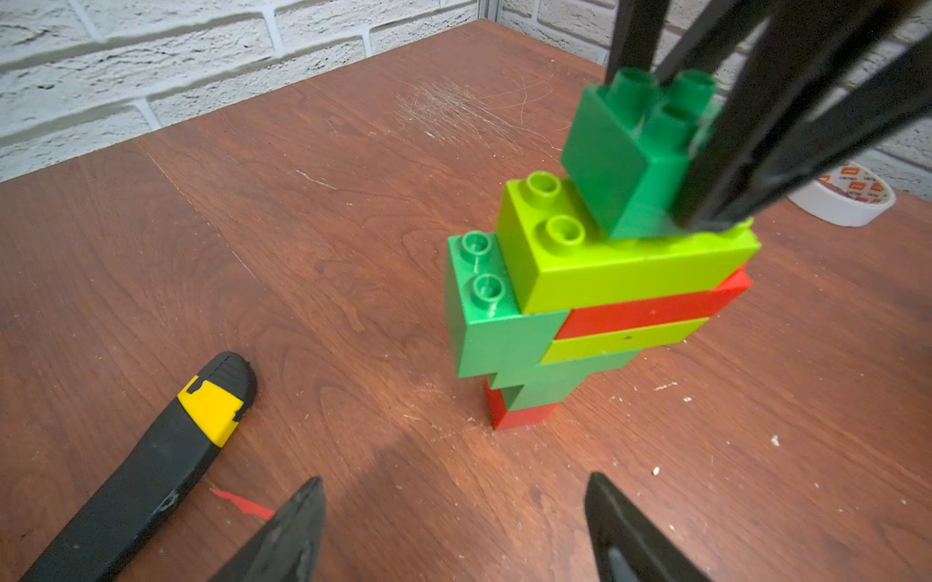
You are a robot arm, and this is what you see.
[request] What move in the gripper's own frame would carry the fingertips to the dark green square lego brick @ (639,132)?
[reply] The hand-frame displacement from the fingertips to the dark green square lego brick @ (639,132) is 1.5 in right, 3.4 in up and 0.6 in forward.
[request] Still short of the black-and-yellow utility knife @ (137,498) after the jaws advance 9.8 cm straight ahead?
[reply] No.
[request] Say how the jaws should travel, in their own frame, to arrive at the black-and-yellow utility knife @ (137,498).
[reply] It's 6.3 in left, 2.7 in down and 1.6 in forward in the gripper's frame.
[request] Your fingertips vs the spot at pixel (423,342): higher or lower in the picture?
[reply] In the picture, the fingertips appear lower than the spot at pixel (423,342).
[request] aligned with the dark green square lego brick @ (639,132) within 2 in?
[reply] No.
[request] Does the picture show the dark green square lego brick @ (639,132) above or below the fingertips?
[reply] In the picture, the dark green square lego brick @ (639,132) is above the fingertips.
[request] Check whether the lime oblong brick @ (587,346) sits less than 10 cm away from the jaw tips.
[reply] Yes.
